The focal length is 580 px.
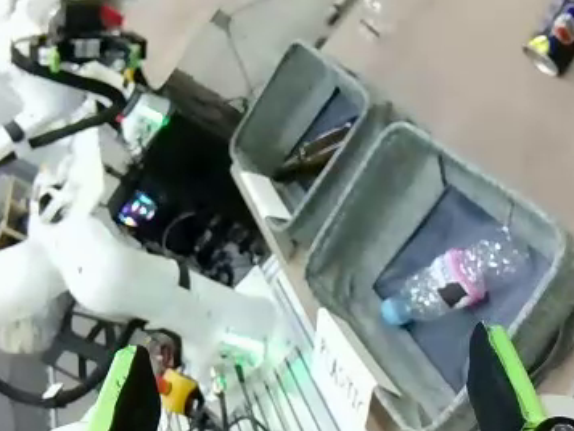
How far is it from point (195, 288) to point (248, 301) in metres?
0.11

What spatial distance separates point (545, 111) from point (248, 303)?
621 millimetres

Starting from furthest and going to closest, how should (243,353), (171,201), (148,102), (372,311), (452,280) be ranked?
(171,201) → (148,102) → (243,353) → (372,311) → (452,280)

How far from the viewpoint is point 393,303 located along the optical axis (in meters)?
0.62

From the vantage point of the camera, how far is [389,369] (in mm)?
610

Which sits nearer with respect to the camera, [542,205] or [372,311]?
[542,205]

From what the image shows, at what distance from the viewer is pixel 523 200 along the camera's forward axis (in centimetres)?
47.6

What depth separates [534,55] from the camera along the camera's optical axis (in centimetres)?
62.7

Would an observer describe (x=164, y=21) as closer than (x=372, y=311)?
No

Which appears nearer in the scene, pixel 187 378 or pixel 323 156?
pixel 323 156

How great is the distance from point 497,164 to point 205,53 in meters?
1.85

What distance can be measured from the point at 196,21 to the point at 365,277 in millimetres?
1407

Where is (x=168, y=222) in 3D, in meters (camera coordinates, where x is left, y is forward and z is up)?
(0.562, 2.735, -0.034)

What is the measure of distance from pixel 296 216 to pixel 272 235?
0.06 metres

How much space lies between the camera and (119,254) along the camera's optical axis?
0.85 m

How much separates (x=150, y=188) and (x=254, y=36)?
762mm

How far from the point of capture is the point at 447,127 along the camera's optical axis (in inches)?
29.14

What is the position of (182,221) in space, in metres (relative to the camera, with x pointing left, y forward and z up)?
(0.488, 2.713, -0.026)

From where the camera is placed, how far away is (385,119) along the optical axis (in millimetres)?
726

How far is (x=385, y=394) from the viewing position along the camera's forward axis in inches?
20.80

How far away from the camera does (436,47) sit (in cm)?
82.9

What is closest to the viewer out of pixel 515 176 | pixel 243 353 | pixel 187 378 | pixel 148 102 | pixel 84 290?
pixel 515 176

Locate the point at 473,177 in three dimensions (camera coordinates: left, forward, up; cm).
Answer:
(-19.9, 60.4, 4.0)
